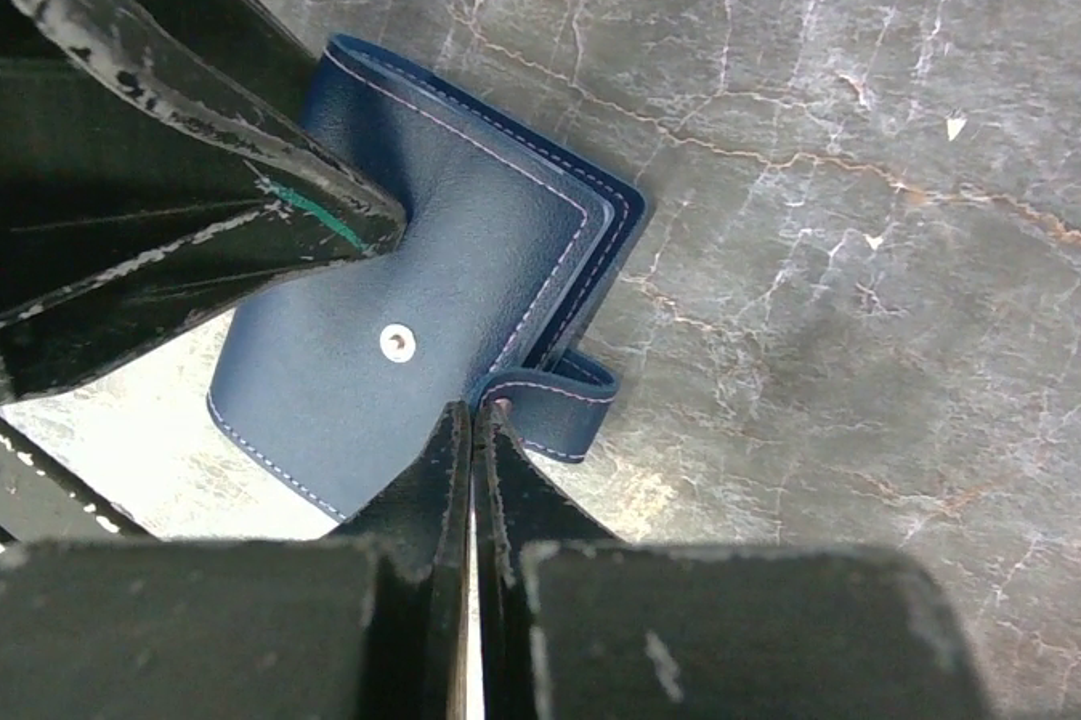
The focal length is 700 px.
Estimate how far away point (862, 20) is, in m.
0.128
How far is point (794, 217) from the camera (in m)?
0.141
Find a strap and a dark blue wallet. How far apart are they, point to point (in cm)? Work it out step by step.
Strap: at (562, 398), depth ≈ 15.4 cm
Dark blue wallet: at (411, 331), depth ≈ 15.8 cm
Gap in the image plane ≈ 3.7 cm
Depth gap = 15.8 - 15.4 = 0.4 cm
Straight-line distance = √(gap in the image plane² + depth gap²) = √(3.7² + 0.4²) = 3.7 cm
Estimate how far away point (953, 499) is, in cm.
14.3
